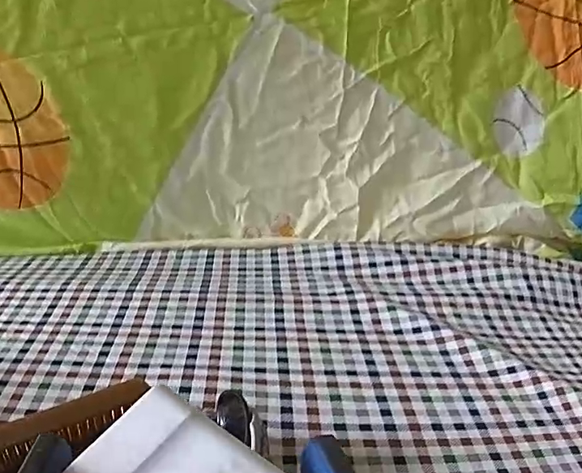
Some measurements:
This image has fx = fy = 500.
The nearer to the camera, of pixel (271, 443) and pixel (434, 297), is pixel (271, 443).
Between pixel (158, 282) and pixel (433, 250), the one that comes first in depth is pixel (158, 282).
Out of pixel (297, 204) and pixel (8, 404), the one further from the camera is pixel (297, 204).
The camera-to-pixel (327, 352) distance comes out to 12 inches.
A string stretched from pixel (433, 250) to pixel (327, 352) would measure 7 inches.
